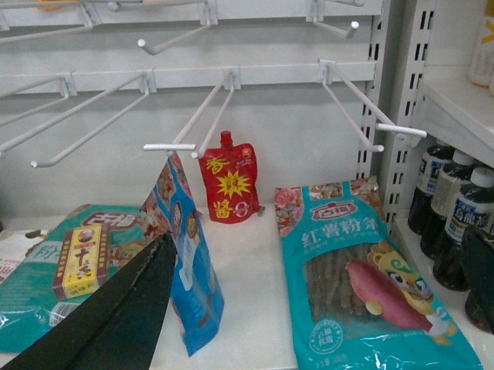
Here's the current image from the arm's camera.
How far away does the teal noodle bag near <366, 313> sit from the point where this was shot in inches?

About 16.5 inches.

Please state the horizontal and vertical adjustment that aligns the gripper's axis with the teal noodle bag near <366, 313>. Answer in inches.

Move 3.6 inches right and 11.5 inches down.

